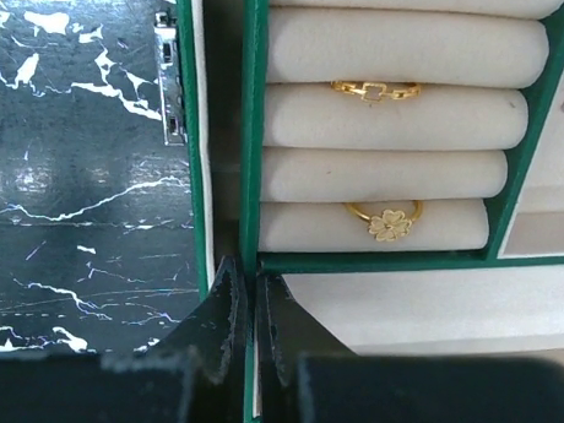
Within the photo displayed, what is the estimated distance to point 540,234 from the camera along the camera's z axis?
0.484 ft

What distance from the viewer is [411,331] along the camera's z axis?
0.560 feet

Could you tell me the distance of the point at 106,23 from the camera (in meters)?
0.166

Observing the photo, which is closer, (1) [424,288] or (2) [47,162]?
(1) [424,288]

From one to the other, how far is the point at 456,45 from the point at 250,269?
73 mm

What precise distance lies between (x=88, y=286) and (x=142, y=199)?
2.25 inches

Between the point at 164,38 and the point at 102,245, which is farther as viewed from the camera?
the point at 102,245

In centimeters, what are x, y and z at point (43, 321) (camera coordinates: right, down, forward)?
(-12.0, 5.6, 23.5)

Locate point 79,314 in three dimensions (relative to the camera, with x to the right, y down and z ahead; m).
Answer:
(-0.102, 0.052, 0.236)

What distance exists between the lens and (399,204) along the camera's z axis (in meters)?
0.130

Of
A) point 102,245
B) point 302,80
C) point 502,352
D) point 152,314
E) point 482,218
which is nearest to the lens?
point 302,80

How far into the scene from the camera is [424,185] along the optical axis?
0.407 ft

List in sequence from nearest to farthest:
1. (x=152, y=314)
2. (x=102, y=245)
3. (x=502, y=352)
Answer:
(x=502, y=352), (x=102, y=245), (x=152, y=314)

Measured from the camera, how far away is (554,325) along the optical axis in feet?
0.584

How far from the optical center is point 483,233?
134 millimetres

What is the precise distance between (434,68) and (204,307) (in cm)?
7.3

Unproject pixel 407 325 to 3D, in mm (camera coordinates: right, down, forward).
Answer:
(43, 39, 169)

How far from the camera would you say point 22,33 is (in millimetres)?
163

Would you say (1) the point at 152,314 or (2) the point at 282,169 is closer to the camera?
(2) the point at 282,169

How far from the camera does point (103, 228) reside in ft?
0.694

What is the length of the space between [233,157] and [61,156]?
8.3 centimetres

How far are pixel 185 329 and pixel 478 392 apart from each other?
6.5 cm

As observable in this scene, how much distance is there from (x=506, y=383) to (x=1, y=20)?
186 millimetres
